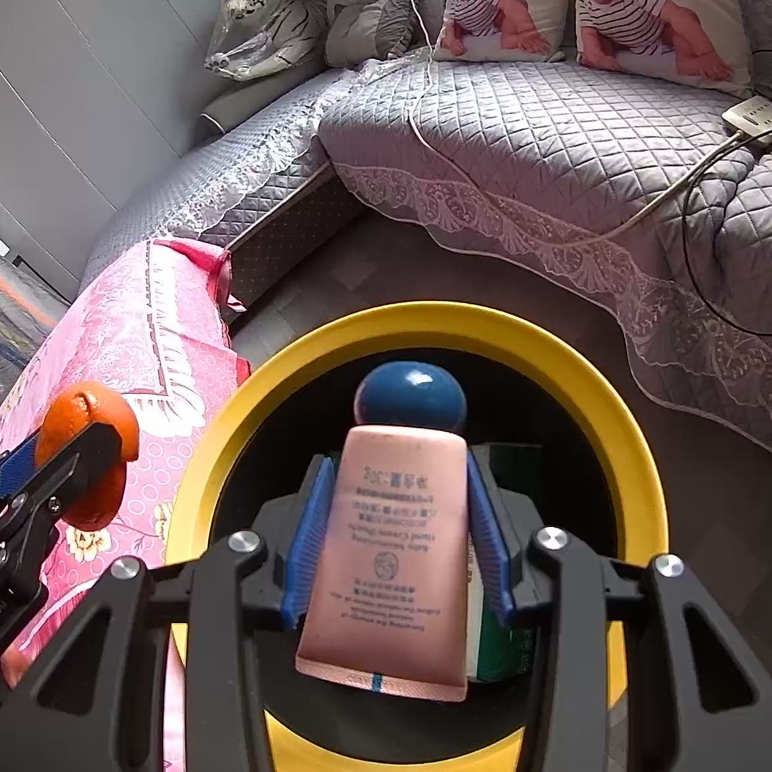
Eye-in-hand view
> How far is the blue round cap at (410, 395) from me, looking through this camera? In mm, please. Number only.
106
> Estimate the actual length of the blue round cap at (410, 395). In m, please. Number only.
0.031
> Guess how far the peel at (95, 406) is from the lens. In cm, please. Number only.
12.5
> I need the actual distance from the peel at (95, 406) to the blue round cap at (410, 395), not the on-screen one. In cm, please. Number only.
12.2
